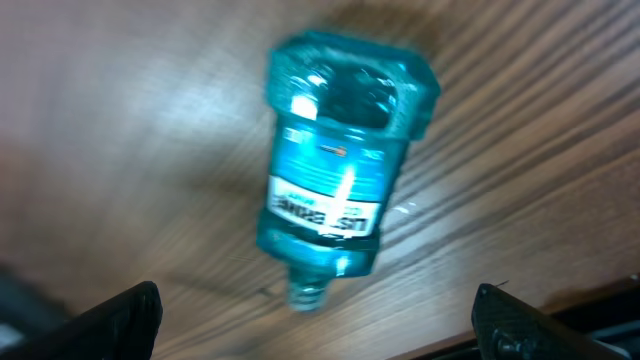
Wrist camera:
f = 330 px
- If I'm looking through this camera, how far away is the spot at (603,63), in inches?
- 5.4 inches
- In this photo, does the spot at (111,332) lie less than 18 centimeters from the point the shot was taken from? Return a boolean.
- true
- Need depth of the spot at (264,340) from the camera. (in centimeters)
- 31.9 centimeters
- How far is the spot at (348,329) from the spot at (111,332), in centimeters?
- 23.6 centimeters
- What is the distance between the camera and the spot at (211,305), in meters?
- 0.309 meters
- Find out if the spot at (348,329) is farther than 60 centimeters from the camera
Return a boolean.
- false
